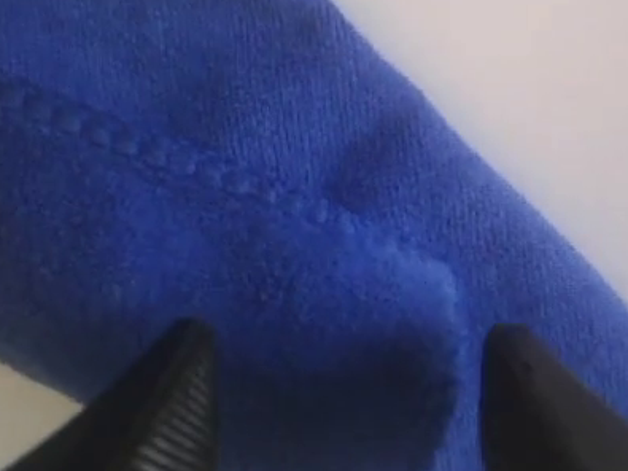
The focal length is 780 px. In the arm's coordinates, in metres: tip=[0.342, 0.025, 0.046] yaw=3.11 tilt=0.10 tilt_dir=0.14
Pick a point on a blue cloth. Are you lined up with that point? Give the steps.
Blue cloth: at (116, 128)
Going straight down, the gripper lands at: (361, 356)
Gap right in the picture ≈ -0.042 m
Gap up in the picture ≈ 0.035 m
Picture right, in the arm's axes = (cos(yaw), sin(yaw)) = (cos(3.11), sin(3.11)) = (-1.000, 0.032)
Picture up, in the arm's axes = (-sin(yaw), cos(yaw)) = (-0.032, -1.000)
Move = gap right × picture right + gap up × picture up = -0.042 × (-1.000, 0.032) + 0.035 × (-0.032, -1.000) = (0.041, -0.036) m
Goal = tip + move = (0.342, 0.025) + (0.041, -0.036) = (0.383, -0.011) m
Distance to move = √(0.041² + (-0.036)²) = 0.055 m
Lined up (within 0.02 m)? 0.055 ≥ 0.02, so no
